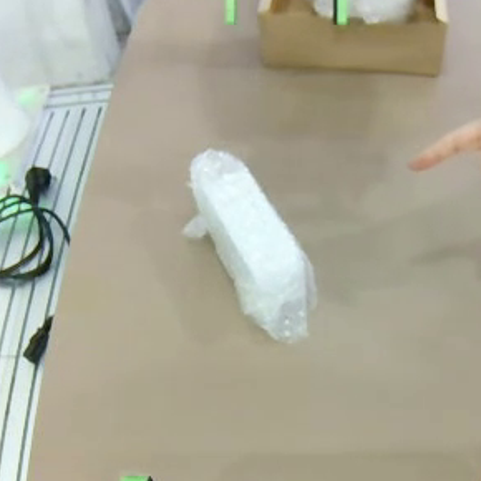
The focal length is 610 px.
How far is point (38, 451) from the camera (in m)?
0.521
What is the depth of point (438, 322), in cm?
58.4
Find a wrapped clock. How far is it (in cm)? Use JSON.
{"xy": [252, 242], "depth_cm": 53.7}
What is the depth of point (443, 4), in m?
0.708
